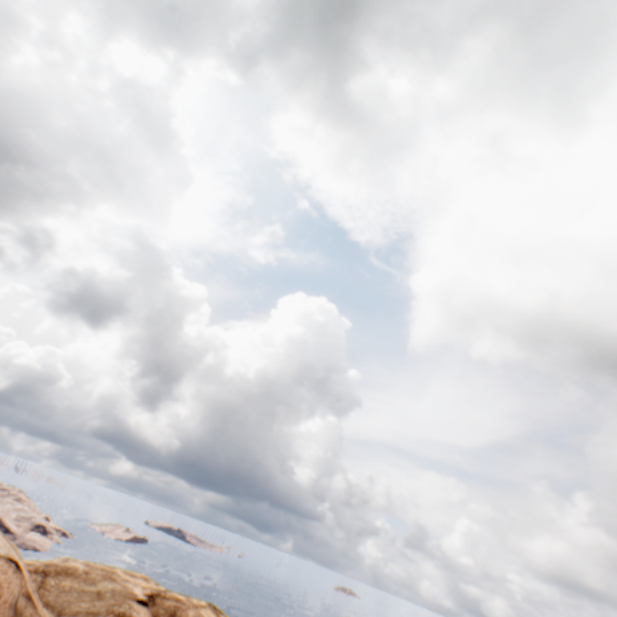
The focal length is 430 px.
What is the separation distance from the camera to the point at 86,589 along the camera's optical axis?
8809 millimetres

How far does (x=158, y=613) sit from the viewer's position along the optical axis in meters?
8.60

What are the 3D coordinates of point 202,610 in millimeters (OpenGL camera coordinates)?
(-2073, -5739, -9063)

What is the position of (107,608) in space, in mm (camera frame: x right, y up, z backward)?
(-3535, -5130, -8167)

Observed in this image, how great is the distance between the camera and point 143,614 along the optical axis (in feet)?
27.2

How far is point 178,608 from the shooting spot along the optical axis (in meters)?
8.89

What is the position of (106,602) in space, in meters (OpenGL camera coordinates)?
(-3.63, -5.14, -8.33)

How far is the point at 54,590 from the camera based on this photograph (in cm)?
852

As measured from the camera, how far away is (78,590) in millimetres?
8736

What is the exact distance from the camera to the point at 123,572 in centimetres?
990

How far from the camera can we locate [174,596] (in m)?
9.38

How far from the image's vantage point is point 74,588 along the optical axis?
28.8 feet
